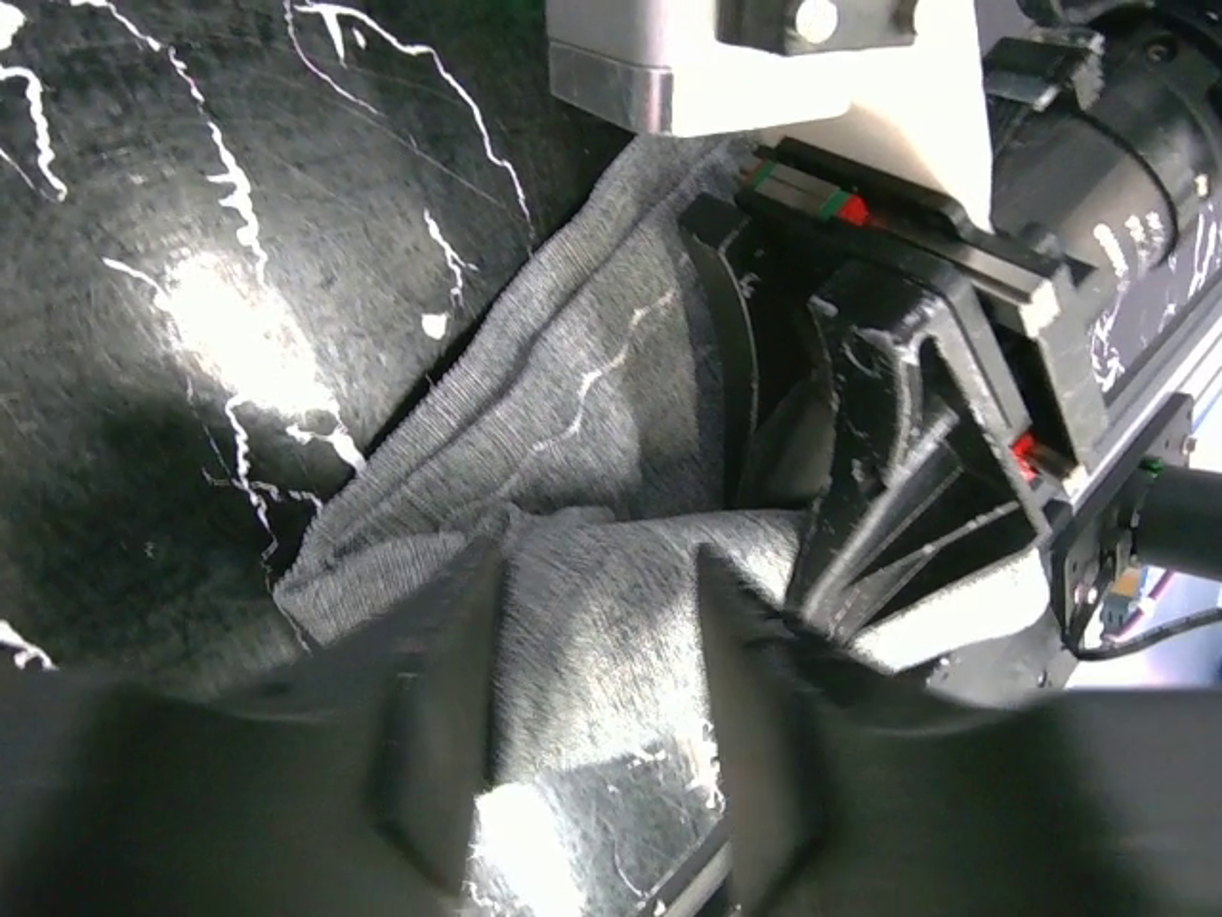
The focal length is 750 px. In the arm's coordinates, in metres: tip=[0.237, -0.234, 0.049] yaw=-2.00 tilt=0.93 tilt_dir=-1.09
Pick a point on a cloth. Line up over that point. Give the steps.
Cloth: at (566, 440)
Where the gripper would land: (554, 542)
Offset right in the image ≈ 0.017 m
Offset up in the image ≈ 0.019 m
Image right, in the arm's axes = (cos(yaw), sin(yaw)) = (cos(-2.00), sin(-2.00)) = (-0.416, -0.909)
Image up, in the arm's axes = (-sin(yaw), cos(yaw)) = (0.909, -0.416)
Move = offset right × image right + offset up × image up = 0.017 × (-0.416, -0.909) + 0.019 × (0.909, -0.416) = (0.010, -0.023) m
Goal = tip + move = (0.237, -0.234) + (0.010, -0.023) = (0.247, -0.257) m
Distance to move = √(0.010² + (-0.023)²) = 0.025 m
Lined up before the move (within 0.02 m)? 0.025 ≥ 0.02, so no
